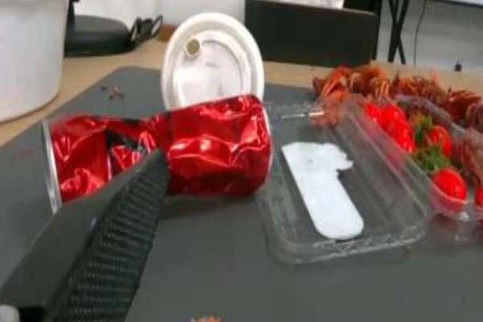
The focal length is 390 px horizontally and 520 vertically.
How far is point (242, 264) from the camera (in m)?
0.220
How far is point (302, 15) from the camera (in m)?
0.654
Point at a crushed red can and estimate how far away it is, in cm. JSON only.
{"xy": [213, 143], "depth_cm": 25.1}
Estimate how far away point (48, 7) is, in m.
0.354
